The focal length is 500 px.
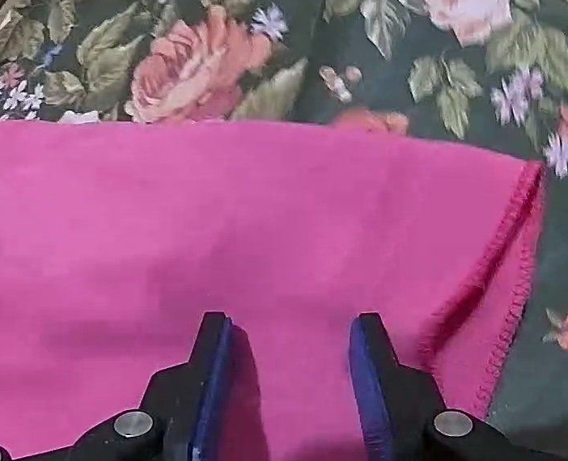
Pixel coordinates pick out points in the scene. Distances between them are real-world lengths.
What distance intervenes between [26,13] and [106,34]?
3.07 inches

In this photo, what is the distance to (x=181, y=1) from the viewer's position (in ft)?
0.637

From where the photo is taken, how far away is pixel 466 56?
0.154 meters

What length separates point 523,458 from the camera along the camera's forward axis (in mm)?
67

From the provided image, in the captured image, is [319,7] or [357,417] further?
[319,7]

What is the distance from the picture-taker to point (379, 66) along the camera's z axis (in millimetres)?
158

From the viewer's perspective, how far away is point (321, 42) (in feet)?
0.536

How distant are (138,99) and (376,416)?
6.12 inches

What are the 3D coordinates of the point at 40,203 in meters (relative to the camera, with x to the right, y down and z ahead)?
(-0.074, -0.008, 0.139)

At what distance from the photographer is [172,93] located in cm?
18.4

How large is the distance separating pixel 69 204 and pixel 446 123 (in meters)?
0.117

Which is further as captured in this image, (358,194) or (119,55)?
(119,55)

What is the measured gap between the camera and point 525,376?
11.4 centimetres

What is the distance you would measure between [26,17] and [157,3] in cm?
10.0

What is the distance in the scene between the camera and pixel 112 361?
114mm

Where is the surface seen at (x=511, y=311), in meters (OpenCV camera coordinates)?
(0.057, 0.021, 0.115)
